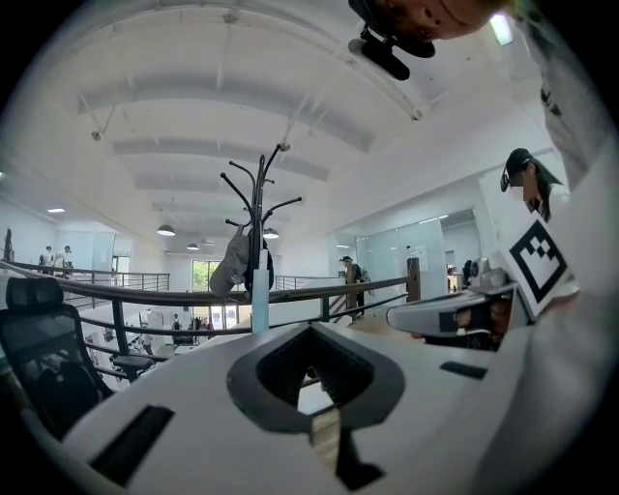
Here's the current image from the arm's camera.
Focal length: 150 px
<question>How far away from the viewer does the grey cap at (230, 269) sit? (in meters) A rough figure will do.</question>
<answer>Somewhere near 0.52 m.</answer>
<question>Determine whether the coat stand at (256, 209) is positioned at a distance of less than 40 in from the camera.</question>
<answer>Yes</answer>
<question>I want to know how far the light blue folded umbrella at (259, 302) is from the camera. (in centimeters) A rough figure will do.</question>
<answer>It's roughly 51 cm from the lens.</answer>
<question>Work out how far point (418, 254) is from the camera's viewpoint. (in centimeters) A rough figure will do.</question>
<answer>Estimated at 357 cm.</answer>
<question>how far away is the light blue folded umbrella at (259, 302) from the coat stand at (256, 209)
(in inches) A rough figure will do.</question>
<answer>Just about 16 in.</answer>
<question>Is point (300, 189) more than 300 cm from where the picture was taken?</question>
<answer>Yes</answer>
